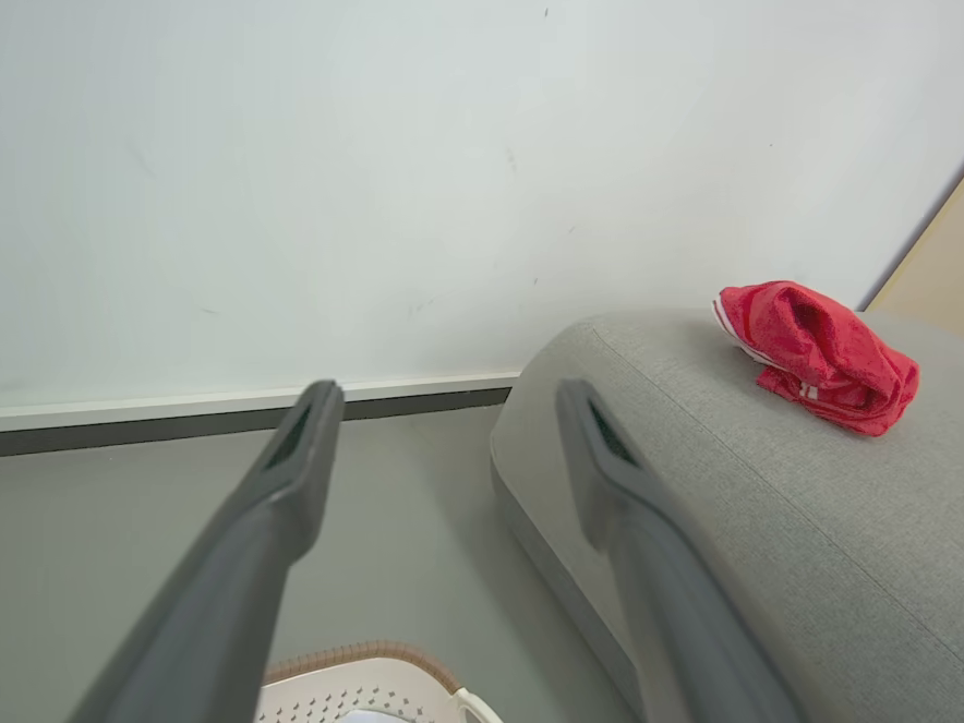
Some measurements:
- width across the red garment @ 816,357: 9.8 cm.
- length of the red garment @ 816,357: 18.4 cm.
